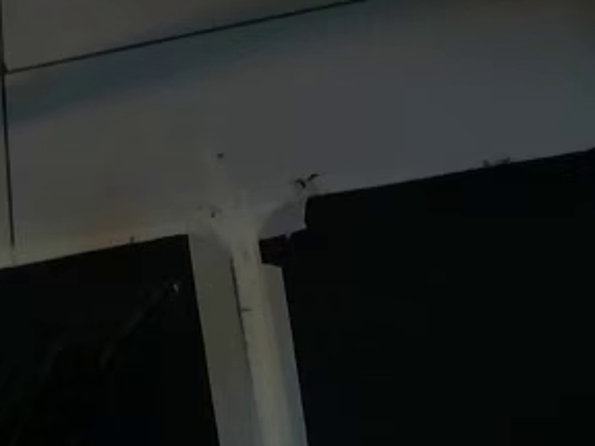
Prompt: Of the spot at pixel (523, 368) and the spot at pixel (338, 46), which is a longer way from the camera?
Response: The spot at pixel (338, 46)

Prompt: Need to know if the spot at pixel (61, 384) is further from the camera than the spot at pixel (316, 202).
Response: Nope

Prompt: How much distance separates the camera from the spot at pixel (320, 376)? Roughly is fine.
Response: 519 millimeters

Prompt: What depth does the camera see the spot at pixel (285, 15) at? Roughly is fine.
Response: 584 millimeters

Prompt: How far does the spot at pixel (367, 289) lie from the point of view of this shot? Roughly is fine.
Response: 525 millimeters

